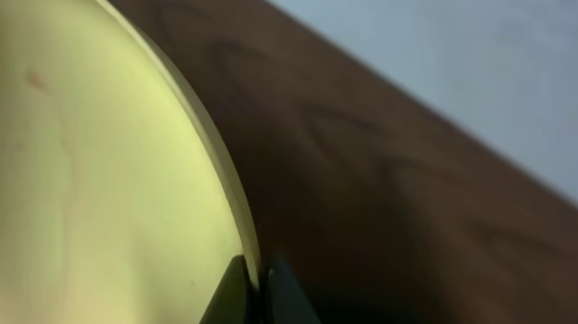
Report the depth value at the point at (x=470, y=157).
Close to 44.1 cm.
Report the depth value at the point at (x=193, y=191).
Close to 9.4 cm.
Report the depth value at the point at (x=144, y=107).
Close to 9.5 cm.
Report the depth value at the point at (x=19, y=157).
Close to 11.0 cm.
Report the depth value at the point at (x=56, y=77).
Close to 10.1 cm.
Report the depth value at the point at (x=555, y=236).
Close to 42.6 cm.
